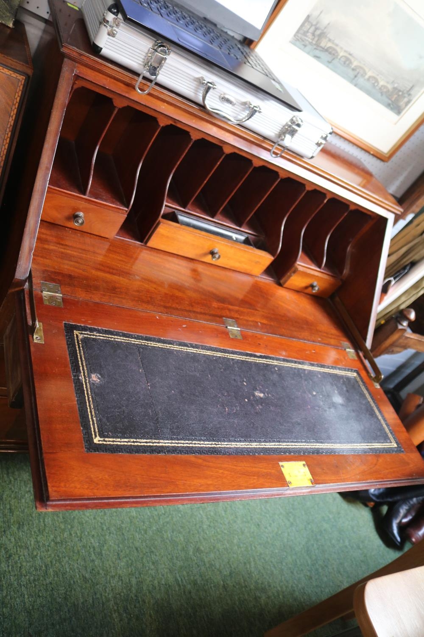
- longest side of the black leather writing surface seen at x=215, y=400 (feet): 1.9
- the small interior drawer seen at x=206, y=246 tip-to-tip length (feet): 0.8
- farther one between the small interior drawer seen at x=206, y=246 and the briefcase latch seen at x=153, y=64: small interior drawer
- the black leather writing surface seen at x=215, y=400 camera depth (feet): 4.2
